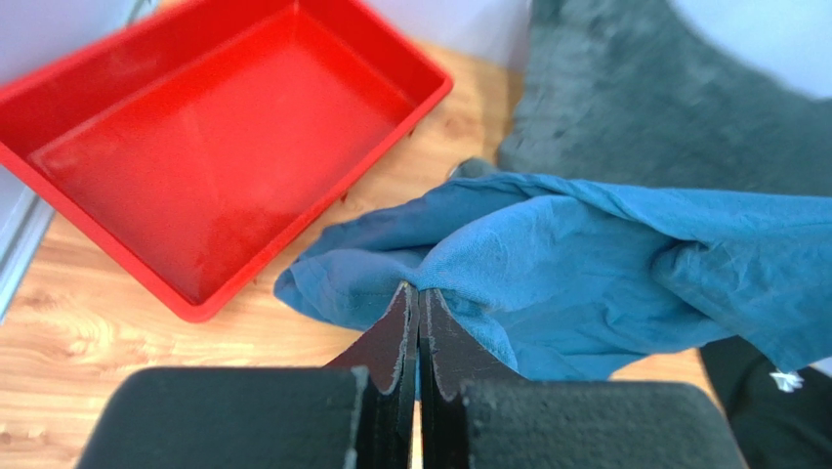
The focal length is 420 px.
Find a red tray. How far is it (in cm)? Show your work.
Location: (200, 129)
Edges: (135, 25), (315, 217)
Span in the image = sqrt((315 - 135)**2 + (217 - 25)**2) = 263 px
Physical span ~ 29.7 cm
Distance = focal length * physical span / span in the image = 420 * 29.7 / 263 = 47.4 cm
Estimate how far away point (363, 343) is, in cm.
8.9
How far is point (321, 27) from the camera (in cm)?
62.3
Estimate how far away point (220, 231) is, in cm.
47.8
